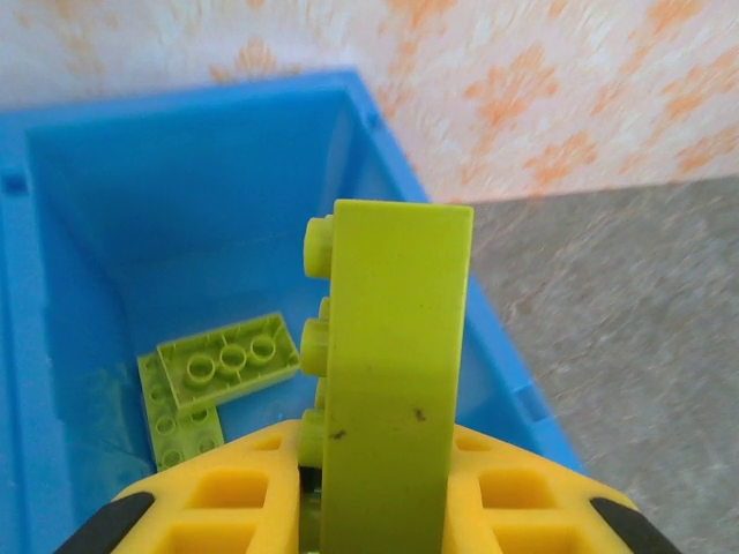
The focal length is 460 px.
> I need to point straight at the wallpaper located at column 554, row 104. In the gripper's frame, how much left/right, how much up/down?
Right by 114 mm, up by 47 mm
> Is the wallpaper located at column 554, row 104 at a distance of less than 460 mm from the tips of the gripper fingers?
Yes
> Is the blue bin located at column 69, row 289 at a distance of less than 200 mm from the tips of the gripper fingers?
Yes
